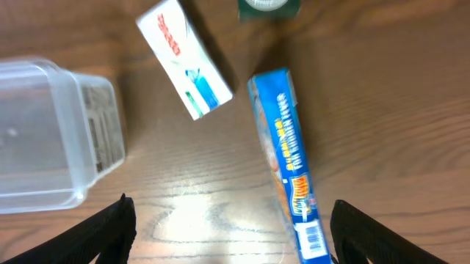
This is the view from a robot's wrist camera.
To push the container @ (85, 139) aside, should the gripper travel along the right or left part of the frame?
left
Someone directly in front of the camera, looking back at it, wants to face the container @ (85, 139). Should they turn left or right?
right
